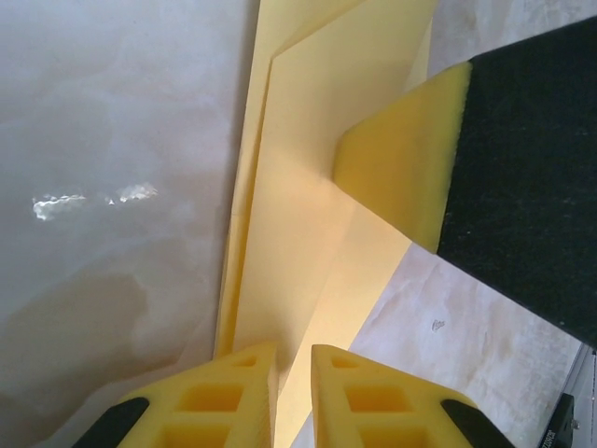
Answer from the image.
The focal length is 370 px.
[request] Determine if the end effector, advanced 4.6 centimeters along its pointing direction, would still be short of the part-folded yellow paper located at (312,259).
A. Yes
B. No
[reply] B. No
